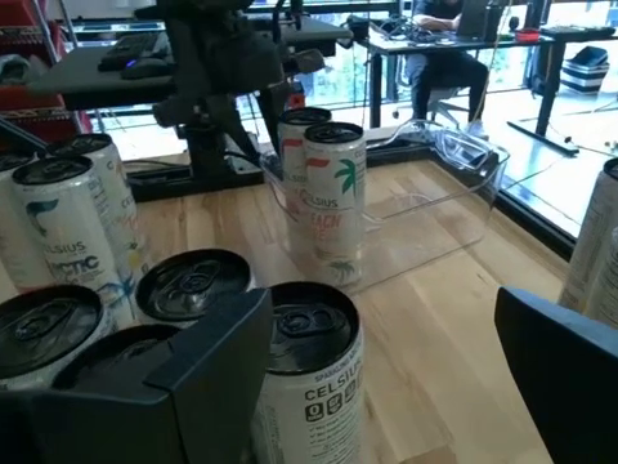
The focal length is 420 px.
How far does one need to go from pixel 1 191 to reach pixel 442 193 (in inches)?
19.75

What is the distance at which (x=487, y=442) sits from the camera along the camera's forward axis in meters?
0.280

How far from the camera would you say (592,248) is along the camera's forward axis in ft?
1.000

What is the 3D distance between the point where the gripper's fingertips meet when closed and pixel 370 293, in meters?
0.325

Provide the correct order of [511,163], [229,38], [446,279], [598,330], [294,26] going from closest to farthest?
[598,330], [229,38], [446,279], [294,26], [511,163]

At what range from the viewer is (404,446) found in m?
0.285

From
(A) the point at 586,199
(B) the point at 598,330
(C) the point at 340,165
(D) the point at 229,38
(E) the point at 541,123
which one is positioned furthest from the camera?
(E) the point at 541,123

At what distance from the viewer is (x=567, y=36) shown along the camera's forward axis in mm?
2400

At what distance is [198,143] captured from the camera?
62.0 centimetres

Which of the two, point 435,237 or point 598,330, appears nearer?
point 598,330

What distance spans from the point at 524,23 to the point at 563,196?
1.236 meters

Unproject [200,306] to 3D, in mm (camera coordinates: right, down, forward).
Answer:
(-49, 34, 197)

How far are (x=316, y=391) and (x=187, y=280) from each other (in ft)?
0.292

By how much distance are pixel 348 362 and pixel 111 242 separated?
0.279m

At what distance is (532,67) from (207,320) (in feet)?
14.196

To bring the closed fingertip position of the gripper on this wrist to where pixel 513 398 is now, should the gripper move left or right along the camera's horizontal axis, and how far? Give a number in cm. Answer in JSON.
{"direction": "right", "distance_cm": 13.6}

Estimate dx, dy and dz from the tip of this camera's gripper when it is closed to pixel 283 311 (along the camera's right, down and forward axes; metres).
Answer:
(-0.033, 0.016, 0.079)

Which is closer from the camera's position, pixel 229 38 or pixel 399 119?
pixel 229 38

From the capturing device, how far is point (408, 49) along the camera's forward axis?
2.235 meters

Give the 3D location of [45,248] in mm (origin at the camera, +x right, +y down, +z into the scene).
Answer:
(-206, 13, 350)

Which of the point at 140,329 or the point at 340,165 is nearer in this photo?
the point at 140,329

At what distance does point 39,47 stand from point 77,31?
782 mm

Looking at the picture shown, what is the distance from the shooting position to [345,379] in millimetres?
168

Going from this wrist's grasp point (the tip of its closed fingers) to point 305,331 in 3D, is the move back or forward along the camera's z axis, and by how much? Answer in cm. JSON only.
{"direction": "forward", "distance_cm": 6.8}

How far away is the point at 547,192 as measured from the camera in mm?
2351

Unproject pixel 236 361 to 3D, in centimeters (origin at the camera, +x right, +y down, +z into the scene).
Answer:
(-1.4, 2.5, 8.2)

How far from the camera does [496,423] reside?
11.48 inches
